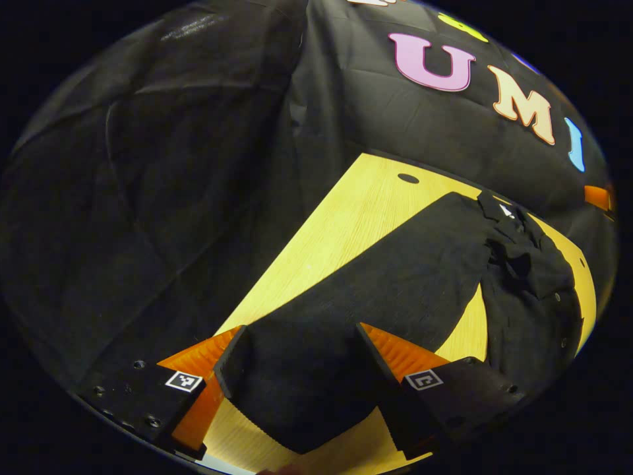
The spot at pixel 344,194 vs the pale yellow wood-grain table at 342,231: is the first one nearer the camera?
No
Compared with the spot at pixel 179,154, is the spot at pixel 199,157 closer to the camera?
No
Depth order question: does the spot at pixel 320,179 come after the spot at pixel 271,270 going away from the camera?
Yes
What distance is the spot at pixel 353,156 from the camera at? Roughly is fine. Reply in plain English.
Estimated at 762 mm.
